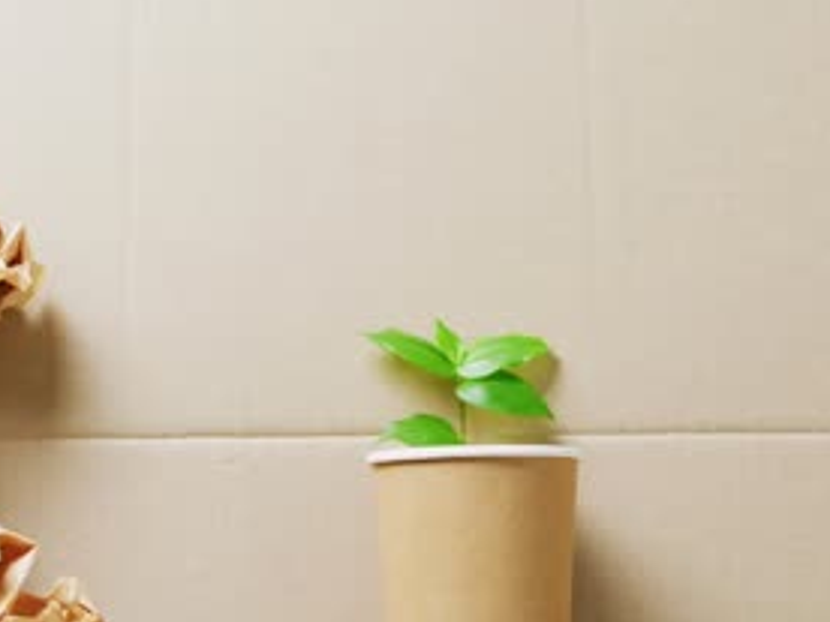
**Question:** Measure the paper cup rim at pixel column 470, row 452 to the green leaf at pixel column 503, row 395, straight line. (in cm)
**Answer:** 8.2 cm

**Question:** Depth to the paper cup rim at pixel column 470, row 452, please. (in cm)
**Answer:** Estimated at 102.6 cm.

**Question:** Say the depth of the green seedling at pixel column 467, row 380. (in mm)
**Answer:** Around 1112 mm.

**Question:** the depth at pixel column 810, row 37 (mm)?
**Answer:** The camera is 1169 mm from pixel column 810, row 37.

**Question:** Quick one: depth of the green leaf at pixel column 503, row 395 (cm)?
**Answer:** Looks like 110.4 cm.

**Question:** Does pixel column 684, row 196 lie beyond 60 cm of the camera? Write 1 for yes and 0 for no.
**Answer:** 1

